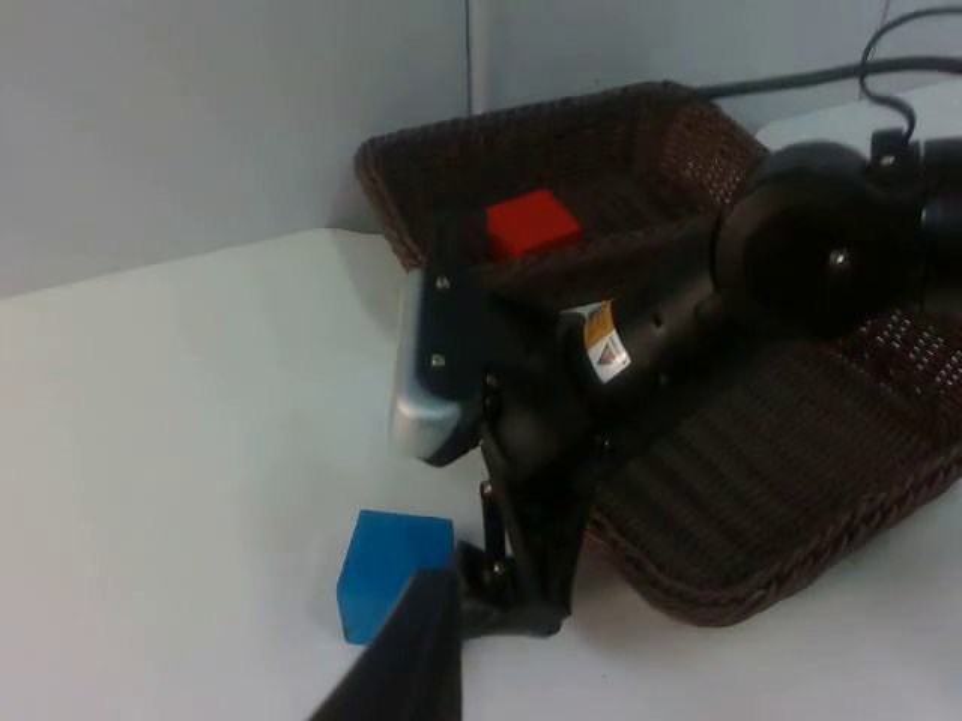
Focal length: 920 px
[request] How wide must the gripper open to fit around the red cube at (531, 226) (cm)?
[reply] 6.0 centimetres
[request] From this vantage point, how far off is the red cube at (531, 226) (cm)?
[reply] 63.0 centimetres
